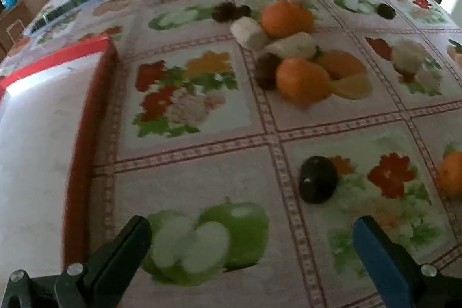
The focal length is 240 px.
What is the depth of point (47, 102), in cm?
18.9
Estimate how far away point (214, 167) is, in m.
0.16
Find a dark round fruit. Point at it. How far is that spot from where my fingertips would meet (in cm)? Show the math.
Where the fingertips would meet: at (251, 210), depth ≈ 13.1 cm
Dark round fruit: at (318, 179), depth ≈ 13.7 cm
Forward = object depth − fingertip depth = 13.7 − 13.1 = 0.6 cm
Right of the fingertips ≈ 3.9 cm
Down from the fingertips ≈ -1.6 cm
Distance = √(forward² + right² + down²) = √(0.6² + 3.9² + (-1.6)²) = 4.3 cm
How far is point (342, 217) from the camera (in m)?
0.14
